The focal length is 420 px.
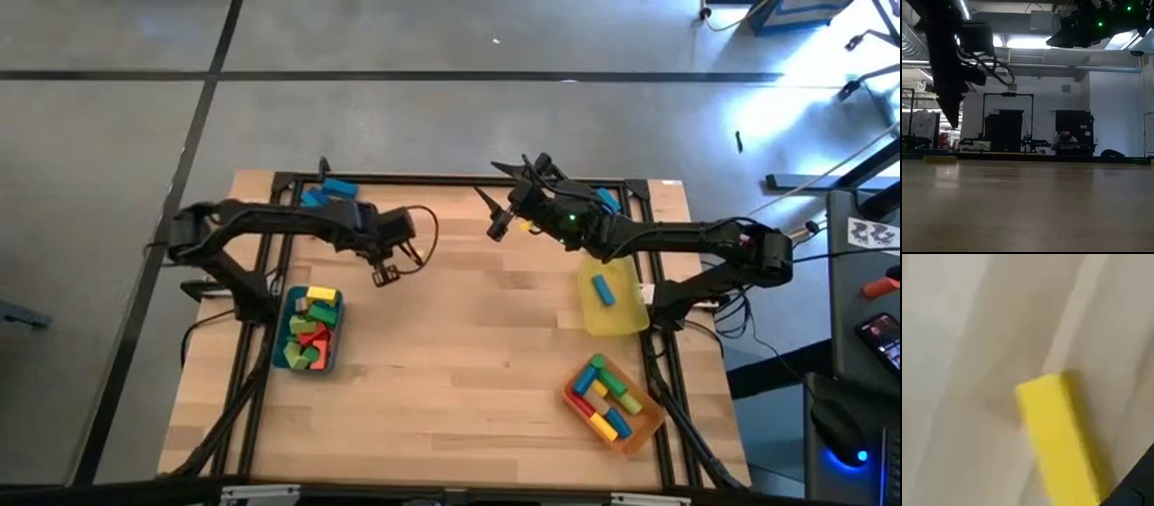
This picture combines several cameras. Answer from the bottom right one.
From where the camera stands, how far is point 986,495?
22.9 centimetres

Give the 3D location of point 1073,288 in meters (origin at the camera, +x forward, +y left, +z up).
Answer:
(0.191, -0.021, 0.042)

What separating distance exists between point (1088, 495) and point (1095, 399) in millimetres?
43

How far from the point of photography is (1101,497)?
18.7 centimetres

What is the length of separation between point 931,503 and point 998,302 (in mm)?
118

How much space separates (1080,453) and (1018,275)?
0.290 ft

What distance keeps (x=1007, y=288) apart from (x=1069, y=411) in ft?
0.220

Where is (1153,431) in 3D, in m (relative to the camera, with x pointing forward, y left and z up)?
(0.180, -0.055, -0.023)

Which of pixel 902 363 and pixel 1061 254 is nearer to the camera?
pixel 1061 254

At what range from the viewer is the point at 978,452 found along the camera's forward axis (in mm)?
228

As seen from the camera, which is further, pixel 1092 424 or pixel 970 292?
pixel 970 292

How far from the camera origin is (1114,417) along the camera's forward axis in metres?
0.188

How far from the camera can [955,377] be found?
0.230 meters

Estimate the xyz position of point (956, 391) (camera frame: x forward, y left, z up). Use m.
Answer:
(0.230, 0.035, -0.006)

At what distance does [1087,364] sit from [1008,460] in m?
0.066

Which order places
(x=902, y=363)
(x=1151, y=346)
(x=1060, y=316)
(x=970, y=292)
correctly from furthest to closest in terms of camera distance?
(x=902, y=363), (x=970, y=292), (x=1060, y=316), (x=1151, y=346)

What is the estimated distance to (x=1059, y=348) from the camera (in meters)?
0.198

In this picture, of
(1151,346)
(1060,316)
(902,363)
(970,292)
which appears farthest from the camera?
(902,363)

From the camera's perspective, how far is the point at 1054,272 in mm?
195

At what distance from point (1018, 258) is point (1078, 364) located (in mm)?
57

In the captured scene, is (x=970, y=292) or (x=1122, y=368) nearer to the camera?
(x=1122, y=368)

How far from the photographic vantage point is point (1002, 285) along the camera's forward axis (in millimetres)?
210

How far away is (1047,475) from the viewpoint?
19.7cm
